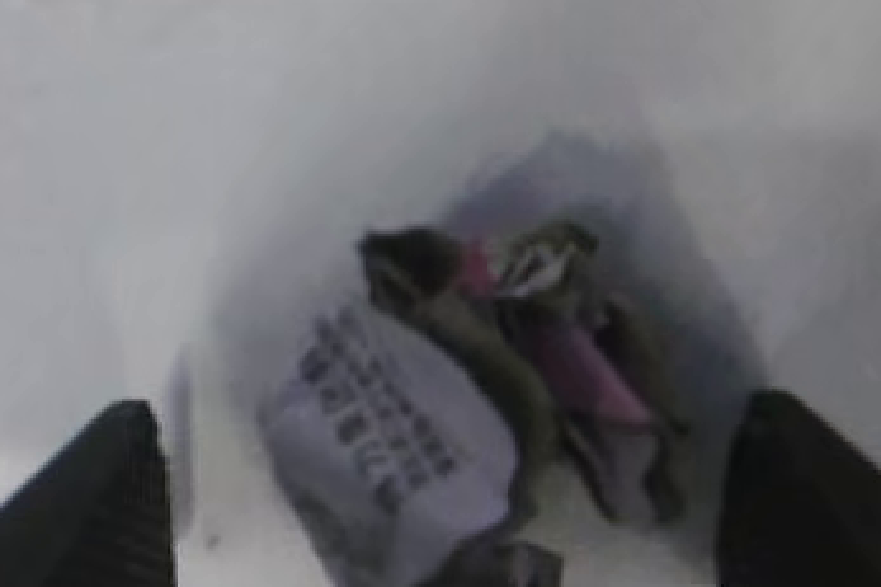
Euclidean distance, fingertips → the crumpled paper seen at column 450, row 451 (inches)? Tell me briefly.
Straight-line range from the fingertips to the crumpled paper seen at column 450, row 451: 0.9 in.
